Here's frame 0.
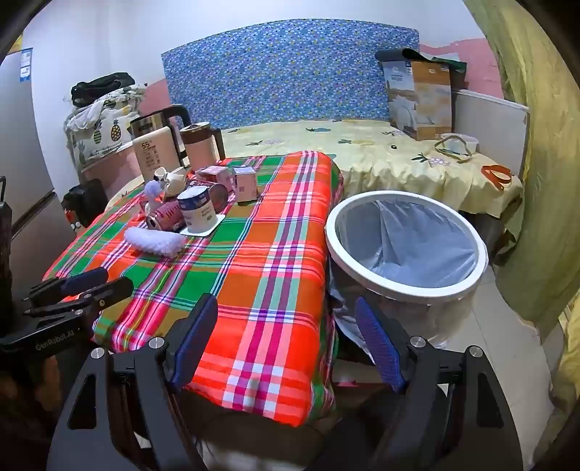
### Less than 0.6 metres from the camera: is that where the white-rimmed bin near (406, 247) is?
Yes

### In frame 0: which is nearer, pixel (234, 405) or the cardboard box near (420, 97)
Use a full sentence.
Pixel (234, 405) and the cardboard box near (420, 97) differ in depth, and the closer of them is pixel (234, 405).

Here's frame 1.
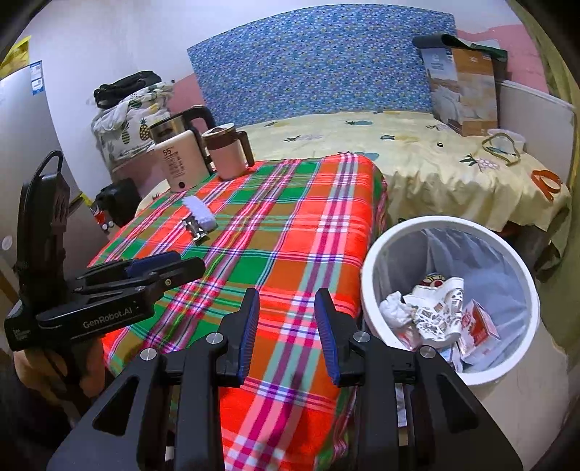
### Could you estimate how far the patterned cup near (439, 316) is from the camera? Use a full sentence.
The photo places the patterned cup near (439, 316) at a depth of 0.211 metres.

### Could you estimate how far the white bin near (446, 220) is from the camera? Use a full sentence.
From where the picture was taken, the white bin near (446, 220) is about 0.264 metres away.

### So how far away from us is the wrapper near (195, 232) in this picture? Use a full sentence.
Along the camera's viewing axis, the wrapper near (195, 232) is 0.372 metres out.

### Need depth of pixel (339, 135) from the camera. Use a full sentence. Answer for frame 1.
From where the picture was taken, pixel (339, 135) is about 0.940 metres away.

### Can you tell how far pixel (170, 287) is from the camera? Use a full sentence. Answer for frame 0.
The distance between the lens and pixel (170, 287) is 0.244 metres.

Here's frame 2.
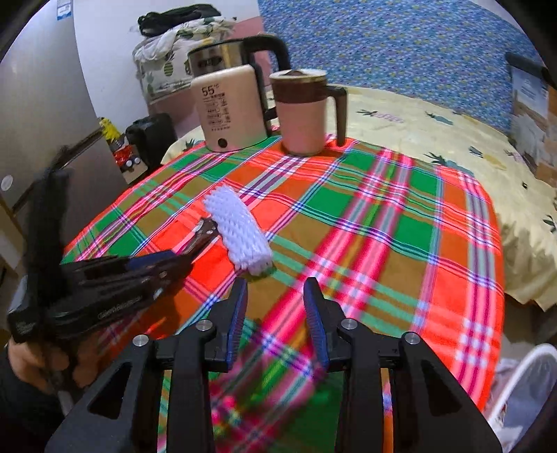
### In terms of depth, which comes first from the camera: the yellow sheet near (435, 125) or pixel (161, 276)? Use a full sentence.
Checking the yellow sheet near (435, 125) against pixel (161, 276), the one with less depth is pixel (161, 276).

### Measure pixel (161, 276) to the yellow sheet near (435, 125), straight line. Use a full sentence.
The real-world distance between pixel (161, 276) and the yellow sheet near (435, 125) is approximately 1.016 metres.

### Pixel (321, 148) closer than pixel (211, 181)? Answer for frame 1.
No

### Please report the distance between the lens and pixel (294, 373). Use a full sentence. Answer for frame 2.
Looking through the camera, pixel (294, 373) is about 0.126 metres away.

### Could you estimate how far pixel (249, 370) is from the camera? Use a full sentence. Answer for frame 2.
The photo places pixel (249, 370) at a depth of 0.131 metres.

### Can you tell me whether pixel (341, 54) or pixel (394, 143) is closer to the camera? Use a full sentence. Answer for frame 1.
Of pixel (341, 54) and pixel (394, 143), the camera is closer to pixel (394, 143).

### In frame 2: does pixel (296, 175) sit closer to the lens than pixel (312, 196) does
No

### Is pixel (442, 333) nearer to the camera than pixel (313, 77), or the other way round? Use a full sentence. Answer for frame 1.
Looking at pixel (313, 77) and pixel (442, 333), what sits nearer the lens is pixel (442, 333).

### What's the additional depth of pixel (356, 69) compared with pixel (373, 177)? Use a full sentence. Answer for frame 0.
From the viewpoint, pixel (356, 69) is farther than pixel (373, 177) by approximately 0.488 metres.

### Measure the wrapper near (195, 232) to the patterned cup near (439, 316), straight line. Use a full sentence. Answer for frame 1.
The distance from the wrapper near (195, 232) to the patterned cup near (439, 316) is 0.392 metres.

